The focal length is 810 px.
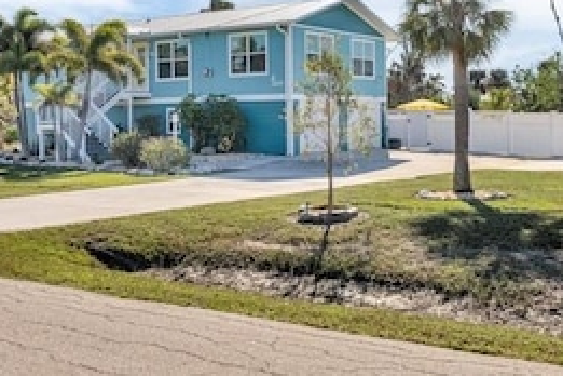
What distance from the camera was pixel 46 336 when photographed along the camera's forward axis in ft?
25.2

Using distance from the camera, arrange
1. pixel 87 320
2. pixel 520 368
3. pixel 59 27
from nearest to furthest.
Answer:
1. pixel 520 368
2. pixel 87 320
3. pixel 59 27

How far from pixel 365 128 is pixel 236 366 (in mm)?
8735

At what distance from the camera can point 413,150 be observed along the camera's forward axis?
35.1 metres

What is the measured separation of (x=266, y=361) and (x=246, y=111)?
24.0 m

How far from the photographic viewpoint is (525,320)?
8314 mm

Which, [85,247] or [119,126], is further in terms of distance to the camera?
[119,126]

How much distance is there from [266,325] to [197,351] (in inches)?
47.6

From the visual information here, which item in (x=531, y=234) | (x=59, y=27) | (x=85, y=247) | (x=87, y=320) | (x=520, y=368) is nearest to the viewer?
(x=520, y=368)

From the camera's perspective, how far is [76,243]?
13185 mm

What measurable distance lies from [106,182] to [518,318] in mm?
16336

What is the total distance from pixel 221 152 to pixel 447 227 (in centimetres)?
1836

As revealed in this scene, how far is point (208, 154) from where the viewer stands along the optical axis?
29.0 m

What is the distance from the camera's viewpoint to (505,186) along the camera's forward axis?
58.9ft

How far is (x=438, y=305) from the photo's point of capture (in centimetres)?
911

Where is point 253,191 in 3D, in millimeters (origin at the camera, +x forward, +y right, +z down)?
(19521, -637, 53)

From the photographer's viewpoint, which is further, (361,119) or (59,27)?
(59,27)

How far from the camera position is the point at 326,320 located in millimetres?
8349

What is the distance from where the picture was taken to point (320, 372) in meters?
6.41

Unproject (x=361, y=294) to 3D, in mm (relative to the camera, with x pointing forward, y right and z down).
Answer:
(9825, 972, 1268)

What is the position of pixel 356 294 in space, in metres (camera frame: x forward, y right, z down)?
(9.85, 0.92, 1.27)

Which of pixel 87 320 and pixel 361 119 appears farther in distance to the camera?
pixel 361 119

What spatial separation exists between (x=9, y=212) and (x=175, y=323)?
9755 mm
